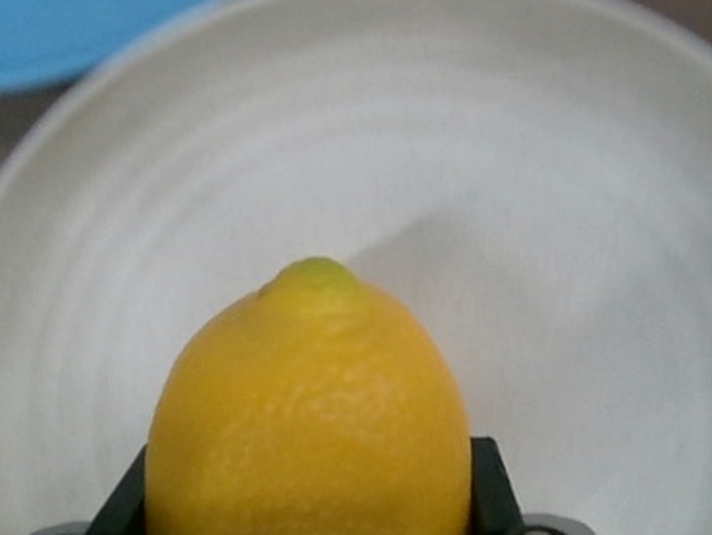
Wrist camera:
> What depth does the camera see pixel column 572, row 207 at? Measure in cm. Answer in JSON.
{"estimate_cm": 17.9}
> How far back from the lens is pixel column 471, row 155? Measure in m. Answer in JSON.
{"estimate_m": 0.179}
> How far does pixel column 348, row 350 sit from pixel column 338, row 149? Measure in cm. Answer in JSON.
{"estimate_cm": 6.7}
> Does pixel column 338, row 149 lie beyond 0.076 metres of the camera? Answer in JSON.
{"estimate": true}
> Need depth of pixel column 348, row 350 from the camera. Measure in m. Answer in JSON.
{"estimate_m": 0.128}
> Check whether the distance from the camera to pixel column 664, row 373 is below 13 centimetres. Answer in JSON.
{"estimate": false}
